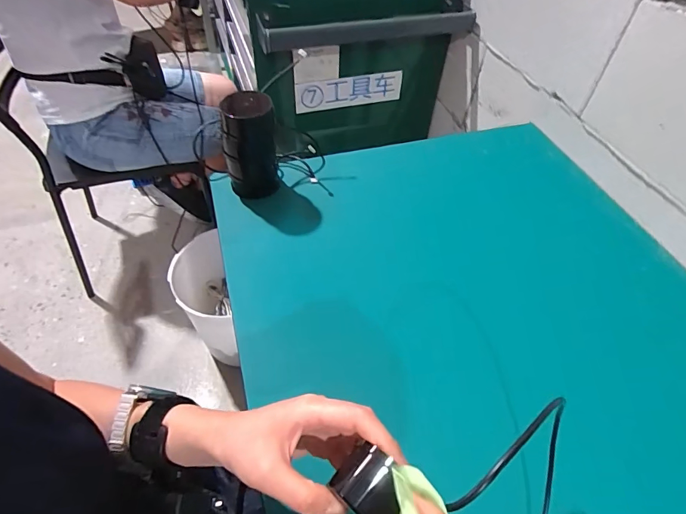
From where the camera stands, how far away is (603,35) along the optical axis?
616mm

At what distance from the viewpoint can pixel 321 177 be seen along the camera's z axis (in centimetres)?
67.8

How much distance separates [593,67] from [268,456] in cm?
71.7

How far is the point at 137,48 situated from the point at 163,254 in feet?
2.29

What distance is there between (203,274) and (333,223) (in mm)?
727

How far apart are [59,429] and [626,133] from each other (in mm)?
756

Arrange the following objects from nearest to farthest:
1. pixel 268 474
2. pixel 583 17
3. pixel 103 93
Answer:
pixel 268 474, pixel 583 17, pixel 103 93

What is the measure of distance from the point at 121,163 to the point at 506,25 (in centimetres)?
96.4

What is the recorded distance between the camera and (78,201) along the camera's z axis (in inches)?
63.08

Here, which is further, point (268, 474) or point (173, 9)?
point (173, 9)

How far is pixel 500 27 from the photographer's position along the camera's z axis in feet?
2.75

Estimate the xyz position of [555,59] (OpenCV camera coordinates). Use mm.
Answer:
(368, -343, 720)

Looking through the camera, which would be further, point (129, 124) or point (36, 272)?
point (36, 272)

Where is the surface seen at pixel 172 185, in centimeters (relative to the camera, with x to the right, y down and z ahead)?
(-57.1, -23.9, 139.2)

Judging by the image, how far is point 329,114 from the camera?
3.399ft

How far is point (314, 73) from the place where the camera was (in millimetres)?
942

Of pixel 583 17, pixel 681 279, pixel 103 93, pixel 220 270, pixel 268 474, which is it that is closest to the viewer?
pixel 268 474

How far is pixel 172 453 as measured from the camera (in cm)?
31.9

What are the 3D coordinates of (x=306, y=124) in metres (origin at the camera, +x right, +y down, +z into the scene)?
(-0.092, -0.335, 1.054)

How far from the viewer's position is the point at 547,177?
0.67 meters

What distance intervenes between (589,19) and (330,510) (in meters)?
0.74

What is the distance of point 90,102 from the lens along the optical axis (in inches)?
39.48
